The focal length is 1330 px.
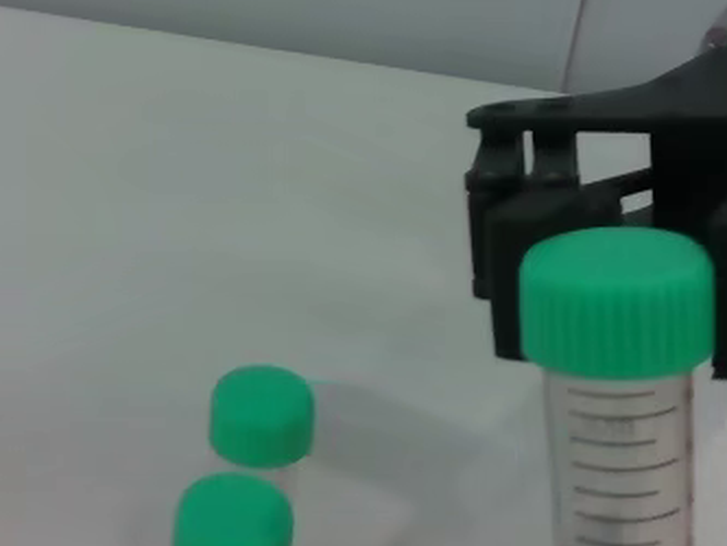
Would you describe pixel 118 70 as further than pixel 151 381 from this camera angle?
Yes

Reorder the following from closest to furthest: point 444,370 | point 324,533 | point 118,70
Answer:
point 324,533, point 444,370, point 118,70

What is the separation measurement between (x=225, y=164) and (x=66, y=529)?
0.805 ft

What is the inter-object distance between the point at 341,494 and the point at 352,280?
0.13 metres

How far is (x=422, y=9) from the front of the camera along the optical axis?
716mm

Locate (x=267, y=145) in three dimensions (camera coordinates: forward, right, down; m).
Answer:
(0.616, -0.045, -0.060)

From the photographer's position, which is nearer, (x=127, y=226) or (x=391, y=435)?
(x=391, y=435)

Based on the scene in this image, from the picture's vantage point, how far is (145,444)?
16.56 inches

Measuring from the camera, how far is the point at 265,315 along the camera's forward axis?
49.4 centimetres

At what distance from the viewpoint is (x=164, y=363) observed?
1.504 ft

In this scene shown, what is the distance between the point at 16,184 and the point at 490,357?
0.21 m

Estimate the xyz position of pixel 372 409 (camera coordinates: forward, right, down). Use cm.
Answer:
(45.5, 0.3, 4.6)

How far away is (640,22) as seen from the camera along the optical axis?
2.343 ft

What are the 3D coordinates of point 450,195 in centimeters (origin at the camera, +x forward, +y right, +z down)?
(60.0, 3.9, -3.5)

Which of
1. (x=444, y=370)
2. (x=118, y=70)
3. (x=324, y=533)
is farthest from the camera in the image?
(x=118, y=70)

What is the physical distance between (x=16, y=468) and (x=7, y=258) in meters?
0.12

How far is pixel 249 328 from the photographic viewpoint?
48.5 cm

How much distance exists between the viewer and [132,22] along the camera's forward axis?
0.73 m

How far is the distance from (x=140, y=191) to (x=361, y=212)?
0.10 metres

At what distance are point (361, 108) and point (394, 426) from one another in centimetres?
25.9

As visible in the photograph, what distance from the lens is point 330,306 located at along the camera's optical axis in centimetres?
50.7

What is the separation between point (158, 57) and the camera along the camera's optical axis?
684mm

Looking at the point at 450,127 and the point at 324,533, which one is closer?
the point at 324,533
